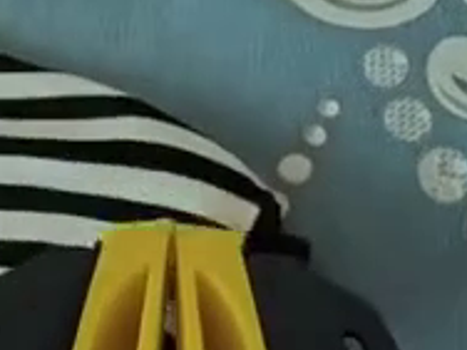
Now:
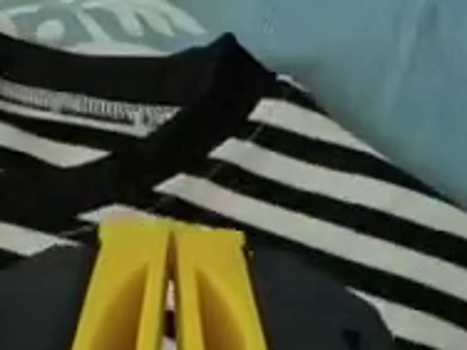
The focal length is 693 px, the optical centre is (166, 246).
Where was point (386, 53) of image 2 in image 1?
out of view
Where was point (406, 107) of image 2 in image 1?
out of view
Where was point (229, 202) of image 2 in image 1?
out of view
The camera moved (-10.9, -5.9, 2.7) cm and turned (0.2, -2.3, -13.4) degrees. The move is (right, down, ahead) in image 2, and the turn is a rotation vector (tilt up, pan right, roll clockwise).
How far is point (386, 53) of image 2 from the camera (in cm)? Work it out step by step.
Match in image 1: out of view, so can't triangulate
Estimated depth ≈ 24.6 cm
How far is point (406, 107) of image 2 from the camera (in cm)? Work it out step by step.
Match in image 1: out of view, so can't triangulate
Estimated depth ≈ 23.6 cm
